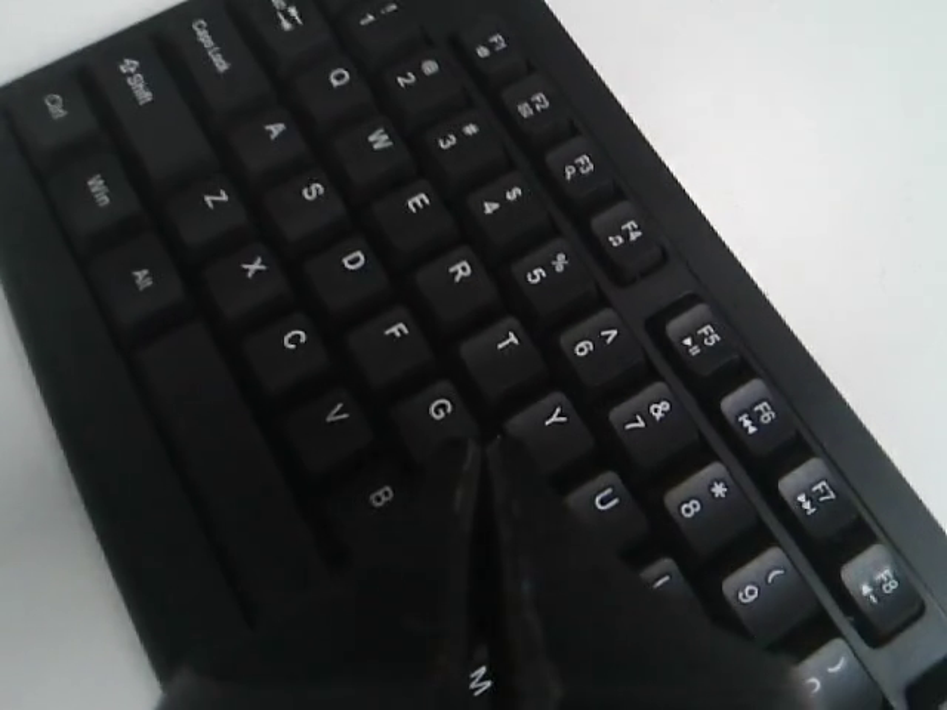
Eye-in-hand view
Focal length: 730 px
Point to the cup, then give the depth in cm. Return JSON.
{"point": null, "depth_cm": null}
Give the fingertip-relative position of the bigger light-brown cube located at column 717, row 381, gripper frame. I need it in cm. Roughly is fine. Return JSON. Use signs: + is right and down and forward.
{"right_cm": null, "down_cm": null, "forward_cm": null}
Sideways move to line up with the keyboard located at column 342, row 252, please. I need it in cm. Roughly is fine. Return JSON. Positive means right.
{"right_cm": -3}
